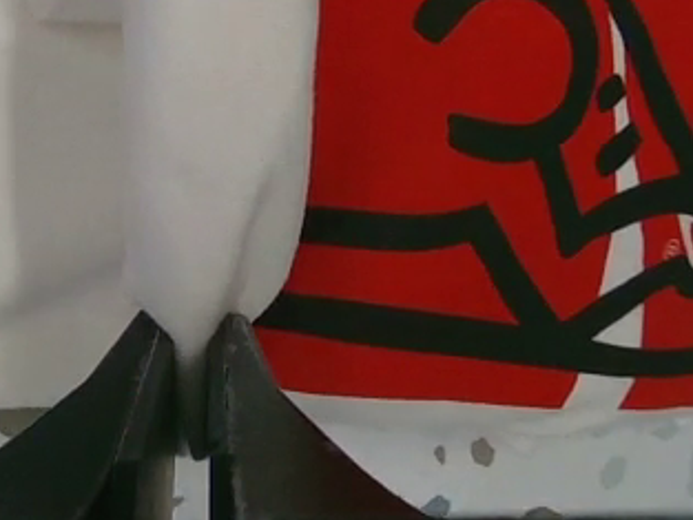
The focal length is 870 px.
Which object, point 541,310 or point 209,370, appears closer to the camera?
point 209,370

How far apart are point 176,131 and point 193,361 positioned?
0.138ft

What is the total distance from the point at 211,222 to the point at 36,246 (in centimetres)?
5.9

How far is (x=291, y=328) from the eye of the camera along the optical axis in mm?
181

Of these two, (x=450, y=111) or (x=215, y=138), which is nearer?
(x=215, y=138)

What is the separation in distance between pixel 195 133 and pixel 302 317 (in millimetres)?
48

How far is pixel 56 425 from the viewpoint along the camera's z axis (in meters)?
0.093

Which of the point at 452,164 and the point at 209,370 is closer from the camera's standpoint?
the point at 209,370

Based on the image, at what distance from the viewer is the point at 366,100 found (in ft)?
0.577

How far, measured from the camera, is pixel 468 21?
178mm

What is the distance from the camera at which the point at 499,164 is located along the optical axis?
0.183m

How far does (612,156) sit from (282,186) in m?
0.078

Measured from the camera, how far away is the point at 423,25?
17.7 cm

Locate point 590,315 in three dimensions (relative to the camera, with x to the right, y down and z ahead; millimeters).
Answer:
(52, 12, 196)

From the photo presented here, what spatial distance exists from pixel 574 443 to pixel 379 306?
10.0 centimetres

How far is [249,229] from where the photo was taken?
153 mm

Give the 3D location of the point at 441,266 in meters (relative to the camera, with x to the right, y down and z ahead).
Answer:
(0.019, 0.001, 0.184)

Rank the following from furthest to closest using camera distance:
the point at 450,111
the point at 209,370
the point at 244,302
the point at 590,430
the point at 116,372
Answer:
the point at 590,430 > the point at 450,111 > the point at 244,302 > the point at 209,370 > the point at 116,372

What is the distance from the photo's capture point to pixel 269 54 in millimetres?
152

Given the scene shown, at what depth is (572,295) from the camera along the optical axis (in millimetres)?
194

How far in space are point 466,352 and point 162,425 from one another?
0.090 metres

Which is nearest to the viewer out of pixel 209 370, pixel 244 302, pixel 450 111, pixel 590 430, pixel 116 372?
pixel 116 372

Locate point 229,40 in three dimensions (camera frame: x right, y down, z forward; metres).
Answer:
(-0.021, -0.039, 0.151)
